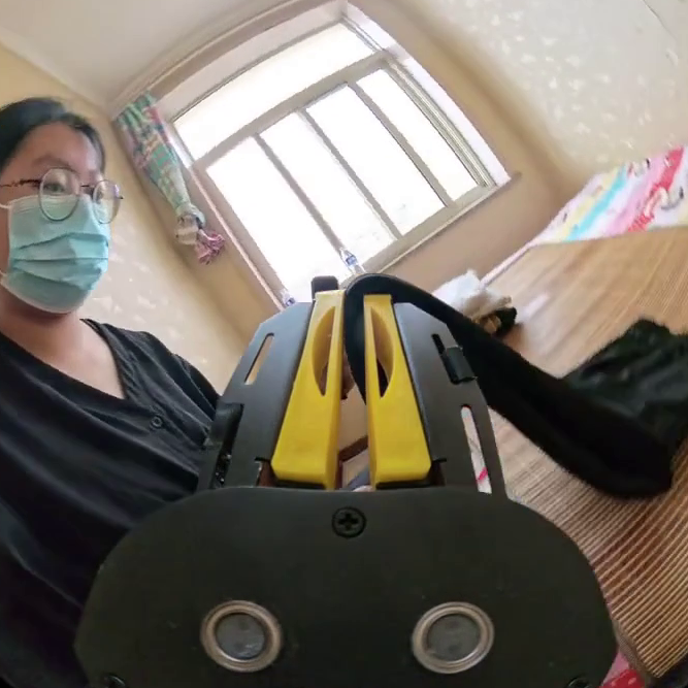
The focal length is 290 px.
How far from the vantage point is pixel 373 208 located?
2.004 meters

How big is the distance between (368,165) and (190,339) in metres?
1.803

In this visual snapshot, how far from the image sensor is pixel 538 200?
1736 mm

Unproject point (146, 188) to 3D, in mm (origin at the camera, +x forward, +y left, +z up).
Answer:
(1691, 1539, 1137)

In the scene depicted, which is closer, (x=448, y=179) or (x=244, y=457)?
(x=244, y=457)

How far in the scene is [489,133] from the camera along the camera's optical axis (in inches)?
65.62

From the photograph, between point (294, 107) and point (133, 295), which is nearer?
point (133, 295)

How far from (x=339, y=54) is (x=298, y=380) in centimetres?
307.2

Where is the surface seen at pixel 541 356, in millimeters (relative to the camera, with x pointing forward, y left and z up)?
(687, -539, -50)

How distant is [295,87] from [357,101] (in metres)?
0.573

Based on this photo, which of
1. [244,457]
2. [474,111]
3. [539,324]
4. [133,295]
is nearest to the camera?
[244,457]

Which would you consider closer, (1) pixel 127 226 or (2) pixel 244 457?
(2) pixel 244 457

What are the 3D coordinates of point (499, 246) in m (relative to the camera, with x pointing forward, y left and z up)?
(1.817, -1.134, 0.677)

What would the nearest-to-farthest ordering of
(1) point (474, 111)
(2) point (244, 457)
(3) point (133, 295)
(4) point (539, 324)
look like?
(2) point (244, 457)
(4) point (539, 324)
(3) point (133, 295)
(1) point (474, 111)

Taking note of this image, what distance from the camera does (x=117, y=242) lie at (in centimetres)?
119.0

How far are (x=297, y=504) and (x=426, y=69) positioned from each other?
8.998 ft

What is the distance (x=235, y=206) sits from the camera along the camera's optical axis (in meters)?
2.002

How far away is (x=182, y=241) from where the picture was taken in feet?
5.757

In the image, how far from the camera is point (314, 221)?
79.90 inches

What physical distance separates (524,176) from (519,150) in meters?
0.239

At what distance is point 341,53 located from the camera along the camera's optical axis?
1.735 meters

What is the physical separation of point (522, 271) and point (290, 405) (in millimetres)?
1420

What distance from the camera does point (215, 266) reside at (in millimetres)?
1909
